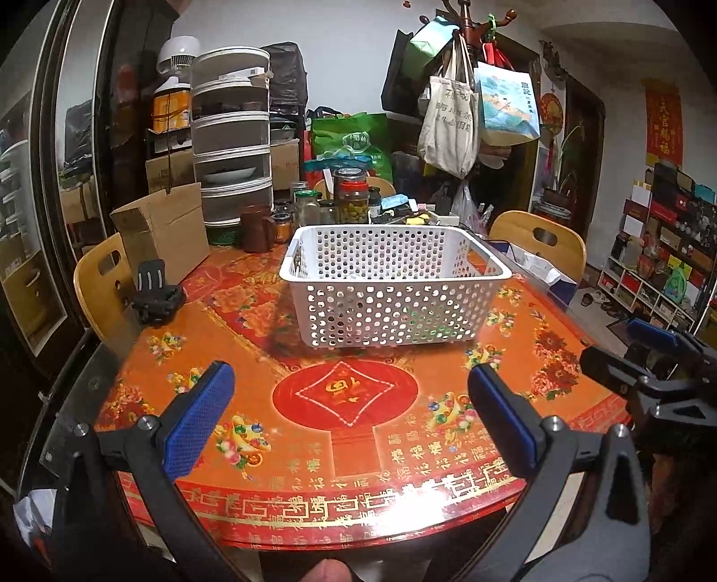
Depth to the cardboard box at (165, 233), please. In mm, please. 470
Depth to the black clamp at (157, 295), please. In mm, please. 403
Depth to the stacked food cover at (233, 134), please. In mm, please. 607
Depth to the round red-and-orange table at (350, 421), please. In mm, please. 282
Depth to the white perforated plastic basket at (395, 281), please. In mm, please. 308
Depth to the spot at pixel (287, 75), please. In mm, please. 927
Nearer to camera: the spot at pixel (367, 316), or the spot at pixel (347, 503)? spot at pixel (347, 503)
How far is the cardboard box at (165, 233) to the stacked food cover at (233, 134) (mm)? 331
